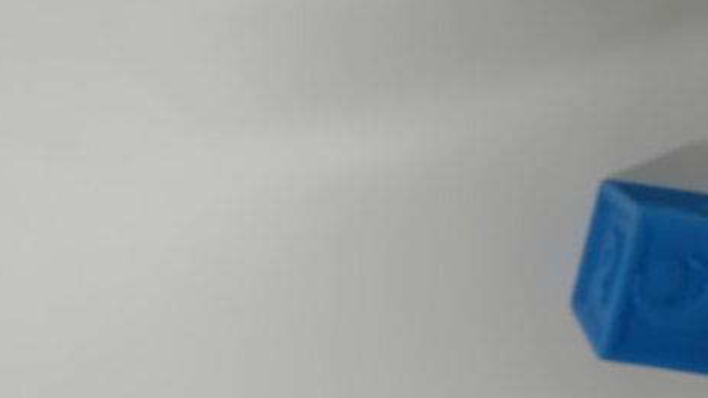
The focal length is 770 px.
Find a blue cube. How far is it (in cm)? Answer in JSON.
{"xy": [685, 271], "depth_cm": 25.4}
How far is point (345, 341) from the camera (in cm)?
31.6
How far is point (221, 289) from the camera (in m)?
0.31
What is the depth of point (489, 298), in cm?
31.0
